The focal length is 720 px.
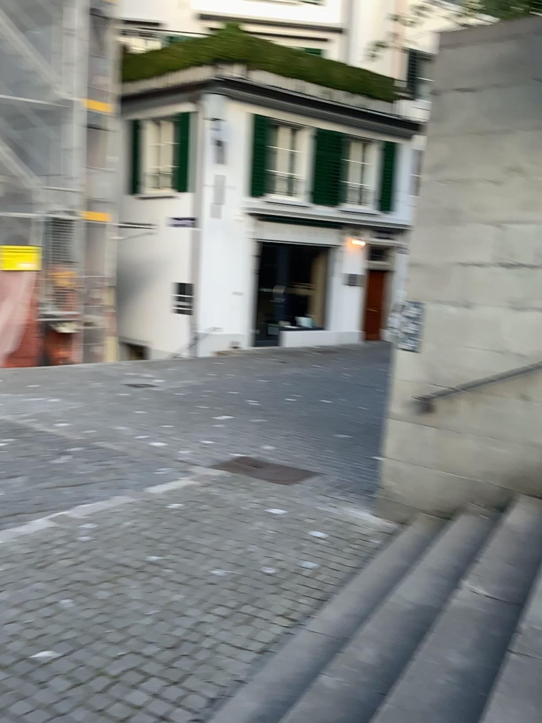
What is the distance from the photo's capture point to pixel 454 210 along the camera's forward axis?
497 cm

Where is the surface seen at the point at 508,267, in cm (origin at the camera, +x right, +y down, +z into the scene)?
(155, -62, 470)

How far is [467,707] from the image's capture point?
2.32m

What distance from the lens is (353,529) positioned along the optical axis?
4920 mm

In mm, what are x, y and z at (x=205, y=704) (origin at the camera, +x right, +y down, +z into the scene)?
(-256, 1341, 2846)

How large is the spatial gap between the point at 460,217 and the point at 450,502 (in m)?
1.95

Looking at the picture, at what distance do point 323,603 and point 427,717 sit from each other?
1.45m

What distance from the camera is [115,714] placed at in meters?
2.79

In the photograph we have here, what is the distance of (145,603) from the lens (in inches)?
147

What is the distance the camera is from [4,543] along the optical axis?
4.47 m

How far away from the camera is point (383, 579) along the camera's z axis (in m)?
3.82

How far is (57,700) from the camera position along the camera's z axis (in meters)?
2.85

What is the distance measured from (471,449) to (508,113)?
223cm

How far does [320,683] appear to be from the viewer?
2694 mm

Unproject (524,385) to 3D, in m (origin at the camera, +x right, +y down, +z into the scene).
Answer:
(1.64, 0.15, 4.67)

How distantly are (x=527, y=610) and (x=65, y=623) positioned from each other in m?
2.12

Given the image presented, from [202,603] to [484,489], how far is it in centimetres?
205

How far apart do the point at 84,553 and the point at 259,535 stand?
3.71 feet
